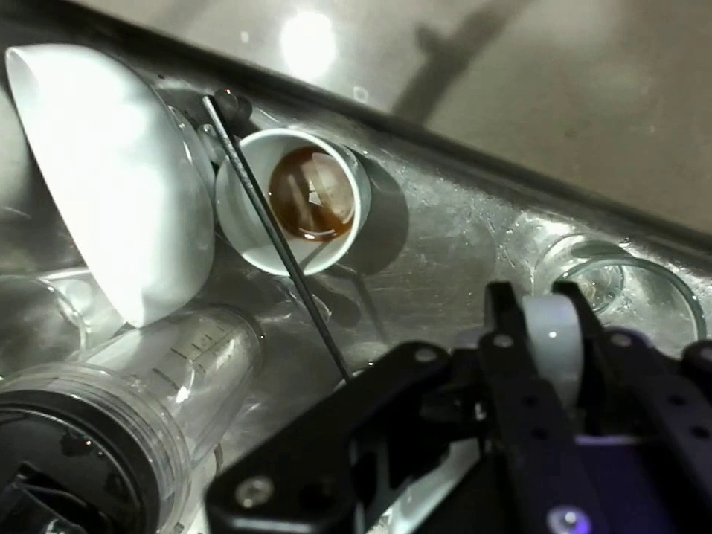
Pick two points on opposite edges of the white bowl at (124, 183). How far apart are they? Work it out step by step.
Real size ≈ 14.3 cm
Opposite edges: (62, 45), (180, 306)
Apparent size = √((180 − 62)² + (306 − 45)²) = 286 px
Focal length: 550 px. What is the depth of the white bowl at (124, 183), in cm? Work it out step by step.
Distance = focal length × real size ÷ apparent size = 550 × 14.3 ÷ 286 = 27.5 cm
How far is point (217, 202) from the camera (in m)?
0.323
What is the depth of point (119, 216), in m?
0.261
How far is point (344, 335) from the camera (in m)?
0.415
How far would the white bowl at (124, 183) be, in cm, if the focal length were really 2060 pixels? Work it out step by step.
Distance = focal length × real size ÷ apparent size = 2060 × 14.3 ÷ 286 = 103.0 cm
